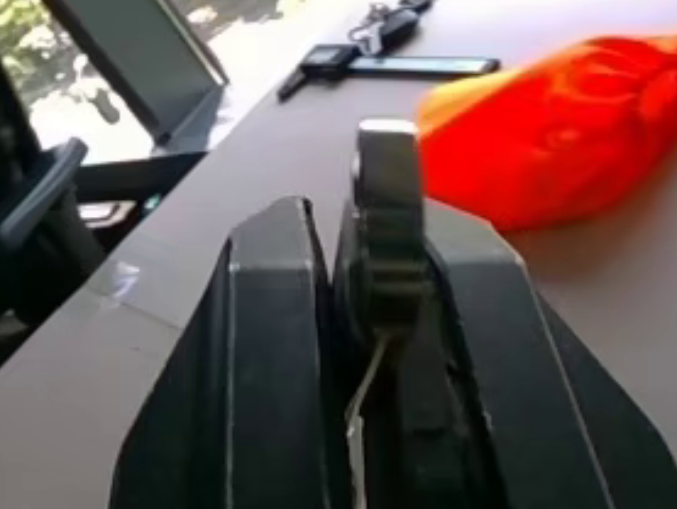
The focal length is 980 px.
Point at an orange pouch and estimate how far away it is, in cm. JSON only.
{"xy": [565, 126], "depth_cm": 47.5}
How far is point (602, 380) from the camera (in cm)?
7.1
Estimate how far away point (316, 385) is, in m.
0.070
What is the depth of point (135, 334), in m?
0.711
